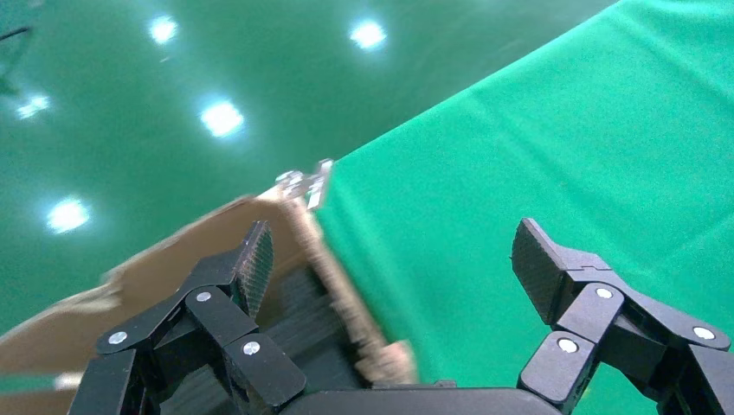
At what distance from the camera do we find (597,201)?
18.09 inches

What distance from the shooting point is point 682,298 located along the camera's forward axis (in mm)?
422

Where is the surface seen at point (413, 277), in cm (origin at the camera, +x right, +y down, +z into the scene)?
(5.3, 7.7, 43.9)

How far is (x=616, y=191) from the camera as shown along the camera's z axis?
0.462m

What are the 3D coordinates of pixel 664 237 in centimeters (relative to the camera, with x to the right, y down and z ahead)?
(35.2, 3.0, 44.3)

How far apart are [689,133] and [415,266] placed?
396 mm

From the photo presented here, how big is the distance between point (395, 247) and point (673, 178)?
14.09 inches

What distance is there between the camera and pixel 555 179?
47.0 cm

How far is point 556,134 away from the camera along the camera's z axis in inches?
19.24

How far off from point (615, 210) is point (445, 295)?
23.5 centimetres

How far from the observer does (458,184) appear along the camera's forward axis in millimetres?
473

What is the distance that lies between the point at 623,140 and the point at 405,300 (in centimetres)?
34.9

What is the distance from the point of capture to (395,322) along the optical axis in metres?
0.426

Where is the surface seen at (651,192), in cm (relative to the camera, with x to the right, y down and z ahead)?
(34.9, -2.4, 45.9)

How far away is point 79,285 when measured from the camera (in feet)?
1.466

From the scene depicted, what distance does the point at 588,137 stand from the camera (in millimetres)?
485

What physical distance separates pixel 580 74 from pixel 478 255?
0.298m

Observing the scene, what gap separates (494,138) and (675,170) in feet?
0.739
